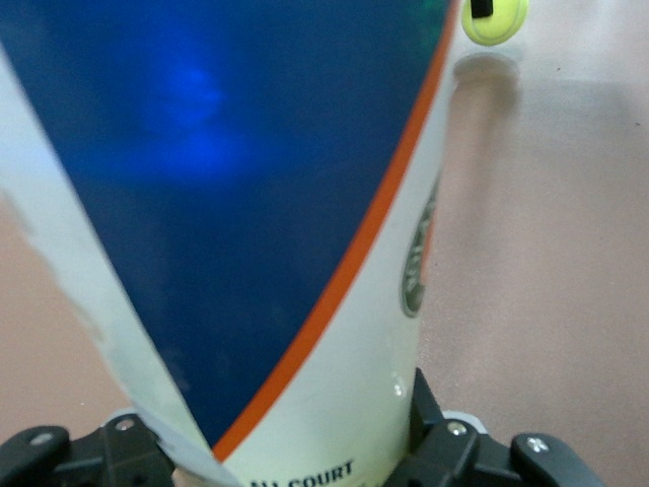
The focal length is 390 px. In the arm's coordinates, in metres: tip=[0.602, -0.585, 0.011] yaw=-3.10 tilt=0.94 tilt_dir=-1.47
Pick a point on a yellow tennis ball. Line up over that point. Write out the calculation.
Yellow tennis ball: pixel (488, 30)
Going straight down, the gripper lands at: (306, 410)
Error right in the image ≈ 0.191 m
Error up in the image ≈ 0.391 m
Image right, in the arm's axes = (cos(yaw), sin(yaw)) = (cos(-3.10), sin(-3.10)) = (-0.999, -0.042)
Image up, in the arm's axes = (-sin(yaw), cos(yaw)) = (0.042, -0.999)
Move = error right × image right + error up × image up = 0.191 × (-0.999, -0.042) + 0.391 × (0.042, -0.999) = (-0.174, -0.399) m
Goal = tip + move = (0.602, -0.585) + (-0.174, -0.399) = (0.428, -0.984) m
Distance to move = √((-0.174)² + (-0.399)²) = 0.435 m
Lined up to begin with (within 0.02 m)? 0.435 ≥ 0.02, so no
